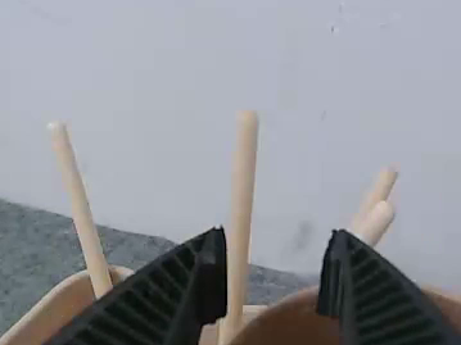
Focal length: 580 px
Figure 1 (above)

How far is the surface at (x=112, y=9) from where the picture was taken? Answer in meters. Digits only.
0.356
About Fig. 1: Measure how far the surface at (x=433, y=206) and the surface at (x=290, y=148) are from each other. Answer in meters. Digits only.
0.093
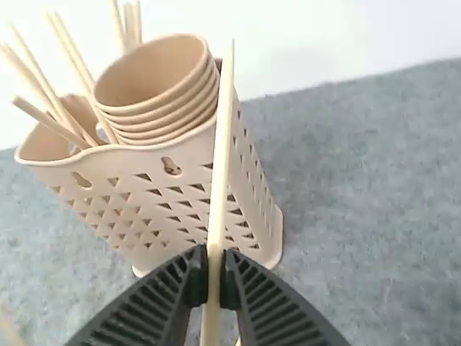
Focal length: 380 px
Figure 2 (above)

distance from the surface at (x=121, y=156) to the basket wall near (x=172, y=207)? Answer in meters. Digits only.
0.059
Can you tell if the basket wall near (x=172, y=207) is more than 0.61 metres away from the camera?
No.
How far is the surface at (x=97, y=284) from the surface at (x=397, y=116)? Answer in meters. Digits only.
0.335
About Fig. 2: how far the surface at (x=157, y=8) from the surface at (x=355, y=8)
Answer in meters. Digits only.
0.215
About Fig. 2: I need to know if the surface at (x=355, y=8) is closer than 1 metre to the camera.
Yes.
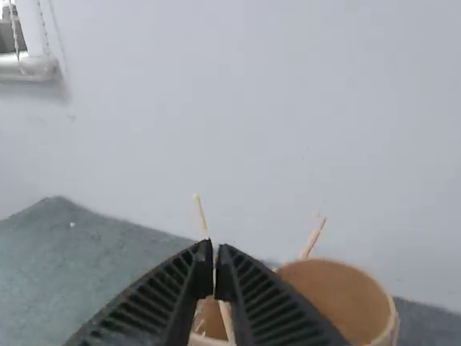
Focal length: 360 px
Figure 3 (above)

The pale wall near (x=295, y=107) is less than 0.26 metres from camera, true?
No.
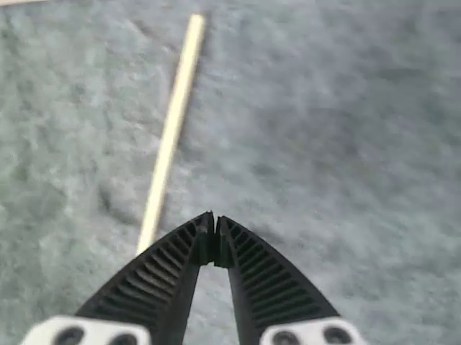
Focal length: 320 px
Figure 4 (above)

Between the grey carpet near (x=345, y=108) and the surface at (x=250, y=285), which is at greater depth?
grey carpet near (x=345, y=108)
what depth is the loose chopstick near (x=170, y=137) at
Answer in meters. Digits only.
0.155
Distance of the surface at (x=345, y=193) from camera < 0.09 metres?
No.
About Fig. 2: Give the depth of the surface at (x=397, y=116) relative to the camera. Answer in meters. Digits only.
0.379
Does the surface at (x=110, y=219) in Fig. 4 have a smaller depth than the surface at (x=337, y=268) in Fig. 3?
Yes.
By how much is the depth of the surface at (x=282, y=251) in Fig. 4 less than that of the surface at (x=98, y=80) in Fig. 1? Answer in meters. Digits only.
0.237
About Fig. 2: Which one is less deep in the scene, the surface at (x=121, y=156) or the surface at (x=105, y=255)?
surface at (x=121, y=156)
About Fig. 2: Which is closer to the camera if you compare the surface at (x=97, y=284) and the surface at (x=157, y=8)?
surface at (x=97, y=284)
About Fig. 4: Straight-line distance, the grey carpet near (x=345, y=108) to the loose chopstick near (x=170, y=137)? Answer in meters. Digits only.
0.081
